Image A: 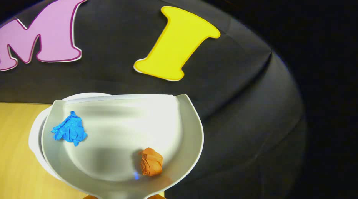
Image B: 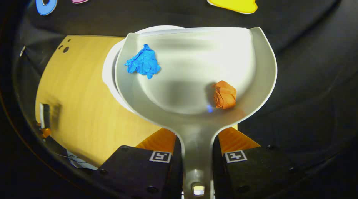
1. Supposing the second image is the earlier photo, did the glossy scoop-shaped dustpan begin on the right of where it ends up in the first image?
yes
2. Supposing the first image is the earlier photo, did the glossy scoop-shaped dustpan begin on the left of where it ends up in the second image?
yes
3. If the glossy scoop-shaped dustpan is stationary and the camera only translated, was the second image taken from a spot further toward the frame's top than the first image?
no
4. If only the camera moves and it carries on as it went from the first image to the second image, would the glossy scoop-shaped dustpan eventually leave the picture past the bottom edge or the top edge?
the top edge
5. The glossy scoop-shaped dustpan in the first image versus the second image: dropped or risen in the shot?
dropped
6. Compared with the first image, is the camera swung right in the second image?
no
